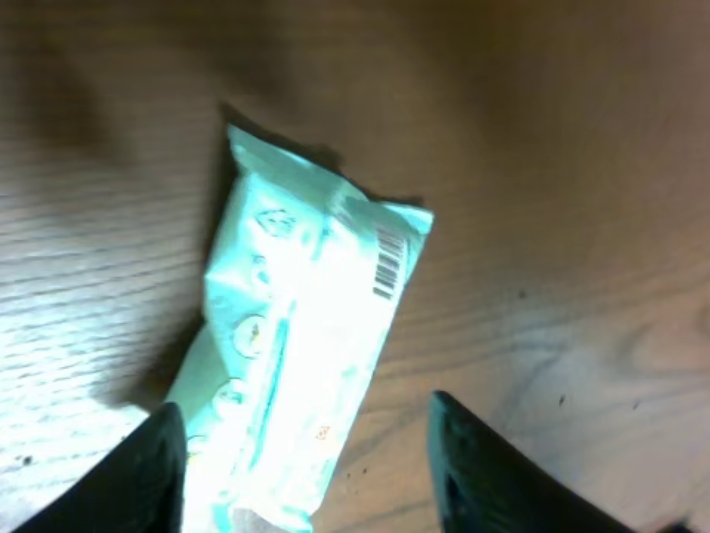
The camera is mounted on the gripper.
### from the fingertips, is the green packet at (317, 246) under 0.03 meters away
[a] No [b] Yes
a

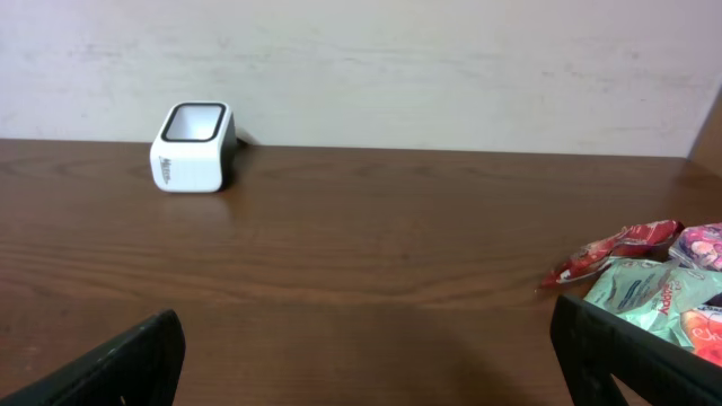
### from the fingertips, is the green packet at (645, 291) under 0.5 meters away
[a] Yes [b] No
a

